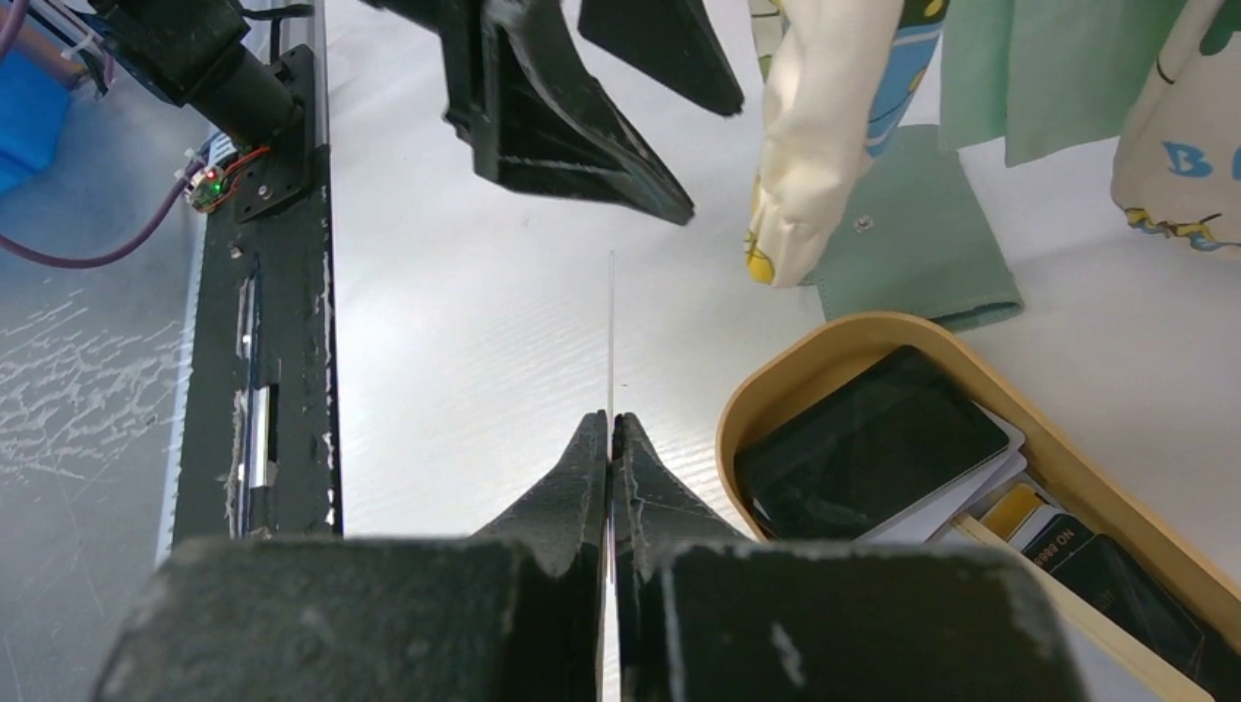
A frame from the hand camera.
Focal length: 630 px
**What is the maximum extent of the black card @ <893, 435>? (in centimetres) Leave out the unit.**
8.9

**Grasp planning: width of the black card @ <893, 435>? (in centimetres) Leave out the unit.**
5.1

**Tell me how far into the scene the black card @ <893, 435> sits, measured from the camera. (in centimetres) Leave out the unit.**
23.6

